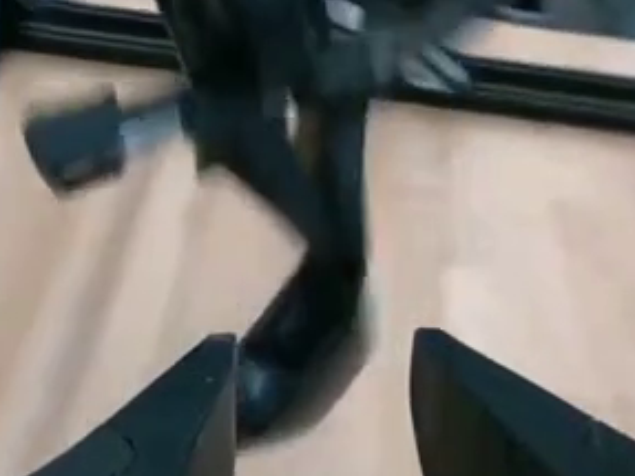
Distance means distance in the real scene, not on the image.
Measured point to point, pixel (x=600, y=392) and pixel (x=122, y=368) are 315 millimetres apart.
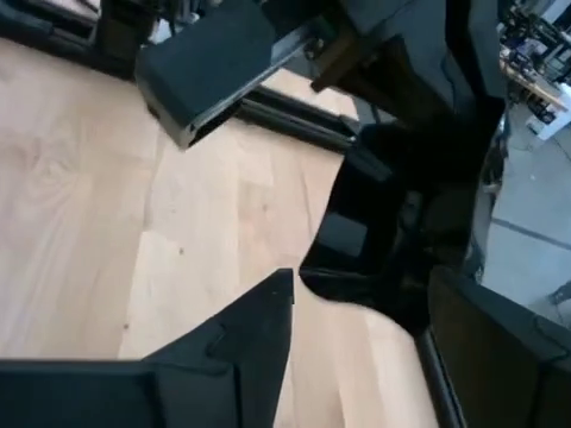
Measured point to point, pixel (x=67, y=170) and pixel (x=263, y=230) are 193 millimetres apart.
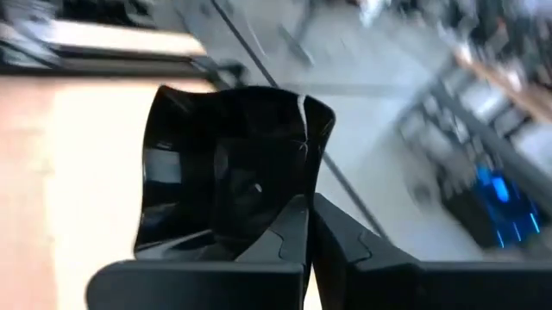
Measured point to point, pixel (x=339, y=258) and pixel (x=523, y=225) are 2419 millimetres apart.
